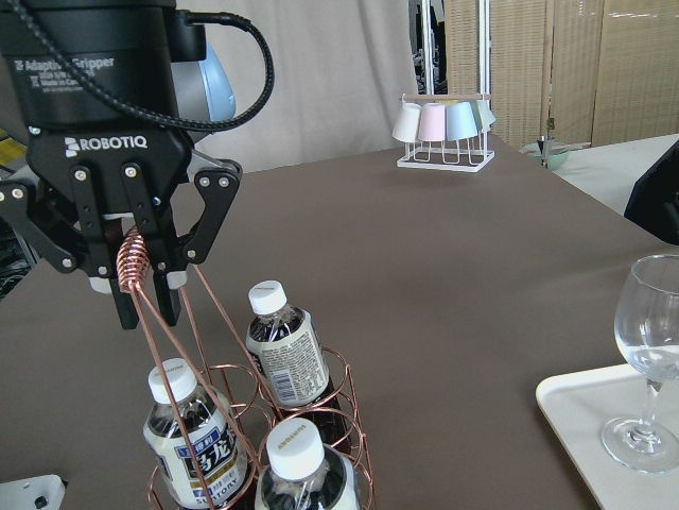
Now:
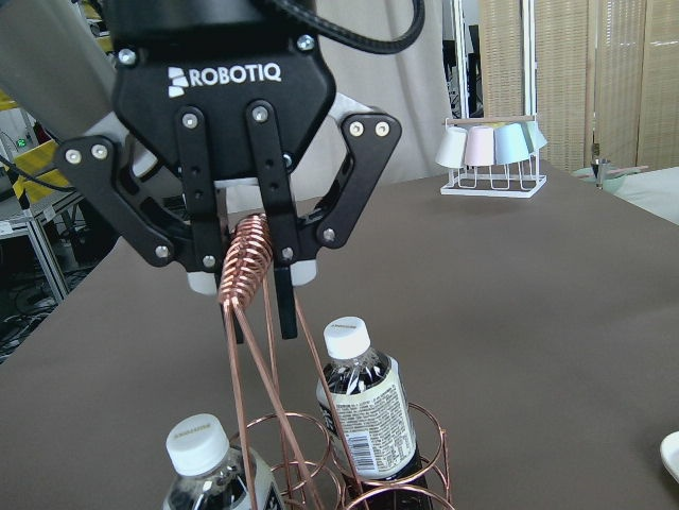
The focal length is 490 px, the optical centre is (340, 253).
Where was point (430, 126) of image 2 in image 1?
[395, 98]
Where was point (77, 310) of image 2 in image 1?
[50, 273]
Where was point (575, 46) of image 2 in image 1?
[534, 22]
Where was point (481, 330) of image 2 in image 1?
[412, 293]
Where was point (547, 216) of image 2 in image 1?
[489, 190]
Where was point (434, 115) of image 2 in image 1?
[399, 86]
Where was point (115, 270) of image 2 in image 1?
hidden
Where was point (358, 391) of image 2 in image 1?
[278, 338]
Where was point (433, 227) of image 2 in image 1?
[385, 199]
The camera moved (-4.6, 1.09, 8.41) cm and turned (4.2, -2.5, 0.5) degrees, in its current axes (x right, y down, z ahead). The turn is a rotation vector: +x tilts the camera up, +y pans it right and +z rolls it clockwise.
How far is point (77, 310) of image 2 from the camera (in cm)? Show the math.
Match in image 1: (50, 273)
Lens distortion: small
Without the rotation = (50, 273) rotated by (-4.2, 2.5, -0.5) degrees = (77, 311)
Parallax in y = 311 - 310 = 1 px, too small to triangulate
Depth ~ 97.6 cm
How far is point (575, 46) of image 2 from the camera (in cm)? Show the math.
Match in image 1: (534, 22)
Lens distortion: small
Without the rotation = (534, 22) rotated by (-4.2, 2.5, -0.5) degrees = (551, 59)
Parallax in x = 551 - 575 = -24 px
Pixels from centre = 551 - 340 = 211 px
Depth = (focal length * move right - pixels from centre * move ahead) / parallax = (490 * (-4.6) - 211 * 8.41) / (-24) = (-2254 - 1774.51) / (-24) = -4028.51 / (-24) = 167.9 cm
